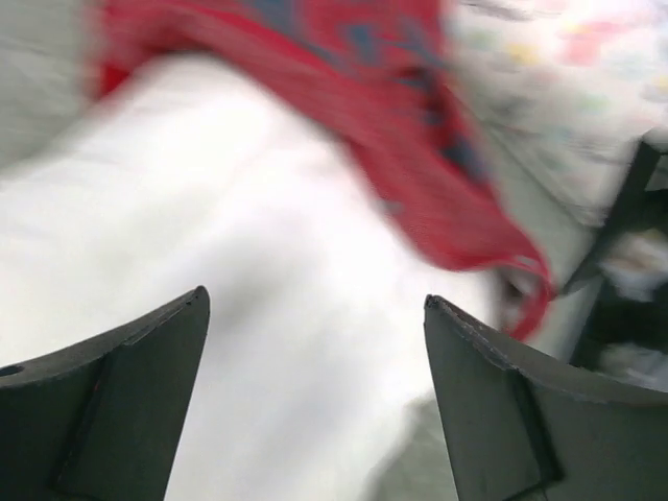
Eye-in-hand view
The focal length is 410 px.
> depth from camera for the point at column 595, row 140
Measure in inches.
21.9 inches.
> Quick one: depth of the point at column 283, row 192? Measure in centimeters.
31.5 centimeters.
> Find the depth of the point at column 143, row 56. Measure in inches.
12.5 inches.
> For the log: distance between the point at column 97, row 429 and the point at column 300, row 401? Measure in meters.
0.240 meters.
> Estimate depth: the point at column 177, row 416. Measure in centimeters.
12.1 centimeters.
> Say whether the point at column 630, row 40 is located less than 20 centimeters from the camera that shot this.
Nope.
